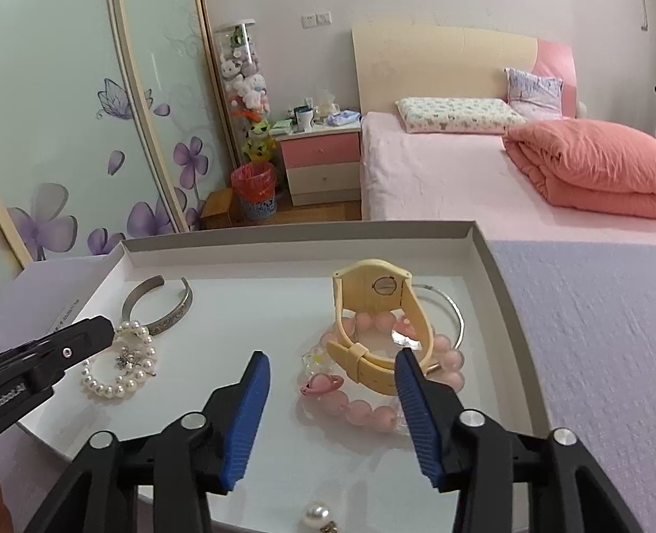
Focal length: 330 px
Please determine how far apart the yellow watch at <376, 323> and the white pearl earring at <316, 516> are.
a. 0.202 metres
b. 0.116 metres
b

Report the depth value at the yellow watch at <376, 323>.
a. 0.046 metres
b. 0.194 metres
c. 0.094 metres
b

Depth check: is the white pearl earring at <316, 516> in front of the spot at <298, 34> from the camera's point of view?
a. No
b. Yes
b

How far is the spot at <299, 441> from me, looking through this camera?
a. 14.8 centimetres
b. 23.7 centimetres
a

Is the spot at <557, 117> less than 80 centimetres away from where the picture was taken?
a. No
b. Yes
a

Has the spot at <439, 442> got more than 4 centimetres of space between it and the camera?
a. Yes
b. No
a

